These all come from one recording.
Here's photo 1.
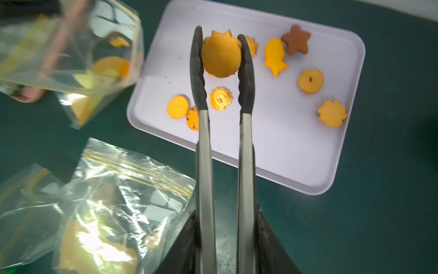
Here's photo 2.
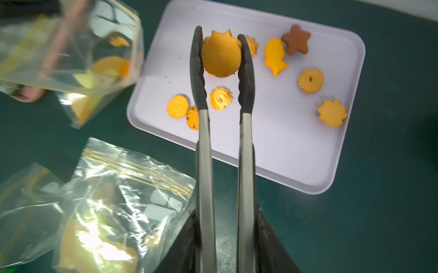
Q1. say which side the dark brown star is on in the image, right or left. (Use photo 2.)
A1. right

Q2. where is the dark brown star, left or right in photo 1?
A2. right

